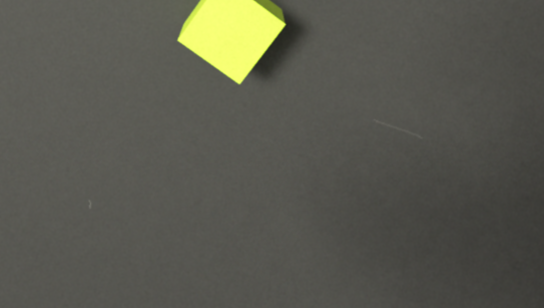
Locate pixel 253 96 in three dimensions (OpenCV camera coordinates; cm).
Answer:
(-0.8, -2.5, 30.4)

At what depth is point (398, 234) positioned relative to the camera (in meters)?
0.33

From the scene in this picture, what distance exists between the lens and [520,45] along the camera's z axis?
29.9 cm

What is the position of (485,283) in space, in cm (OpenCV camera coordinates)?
(10.5, 6.4, 34.6)

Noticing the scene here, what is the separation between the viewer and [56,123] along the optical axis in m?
0.30

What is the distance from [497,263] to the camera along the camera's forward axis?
34.2cm

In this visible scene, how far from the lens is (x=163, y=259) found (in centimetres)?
33.5

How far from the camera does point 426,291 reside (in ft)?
1.14

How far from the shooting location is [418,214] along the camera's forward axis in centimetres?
33.0

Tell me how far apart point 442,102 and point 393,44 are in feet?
0.12

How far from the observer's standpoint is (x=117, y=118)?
30.6 centimetres

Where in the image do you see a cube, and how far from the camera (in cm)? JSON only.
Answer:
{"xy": [231, 25], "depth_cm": 26.1}
